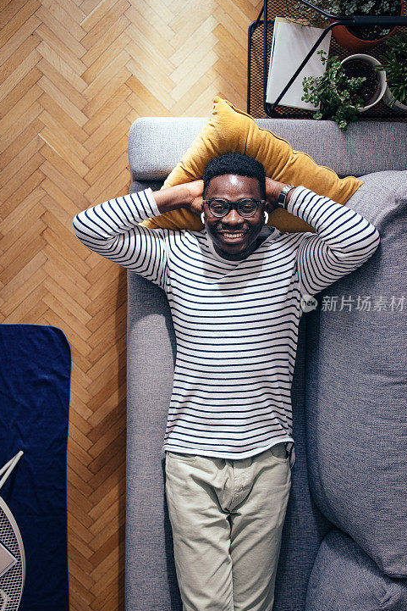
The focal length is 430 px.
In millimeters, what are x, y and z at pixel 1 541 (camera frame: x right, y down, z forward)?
(-623, 728, 1351)

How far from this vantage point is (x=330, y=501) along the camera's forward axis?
53.5 inches

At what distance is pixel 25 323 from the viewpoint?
1869mm

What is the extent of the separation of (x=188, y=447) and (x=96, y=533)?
2.42 ft

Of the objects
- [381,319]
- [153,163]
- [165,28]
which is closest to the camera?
[381,319]

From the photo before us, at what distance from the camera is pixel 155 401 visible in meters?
1.47

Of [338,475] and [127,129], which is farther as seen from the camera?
[127,129]

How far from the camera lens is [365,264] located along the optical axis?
130 cm

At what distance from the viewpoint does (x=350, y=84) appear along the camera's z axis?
4.89ft

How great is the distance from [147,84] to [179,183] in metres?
0.76

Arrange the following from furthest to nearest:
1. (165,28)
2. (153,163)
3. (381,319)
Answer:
1. (165,28)
2. (153,163)
3. (381,319)

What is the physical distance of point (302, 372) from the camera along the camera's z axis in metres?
1.53

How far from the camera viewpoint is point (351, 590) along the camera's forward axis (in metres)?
1.24

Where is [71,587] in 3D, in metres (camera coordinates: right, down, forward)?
(-0.53, 1.13, 1.75)

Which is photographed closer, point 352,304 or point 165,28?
point 352,304

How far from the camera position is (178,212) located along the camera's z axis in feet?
4.69

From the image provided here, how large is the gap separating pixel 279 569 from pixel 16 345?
1.29 meters

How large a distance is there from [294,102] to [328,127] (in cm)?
20

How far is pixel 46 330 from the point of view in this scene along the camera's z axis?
1.83 meters

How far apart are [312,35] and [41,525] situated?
6.96ft

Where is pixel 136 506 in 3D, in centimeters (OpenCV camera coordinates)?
(-22, 66, 143)

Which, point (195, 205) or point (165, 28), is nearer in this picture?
point (195, 205)

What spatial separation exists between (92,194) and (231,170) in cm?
81
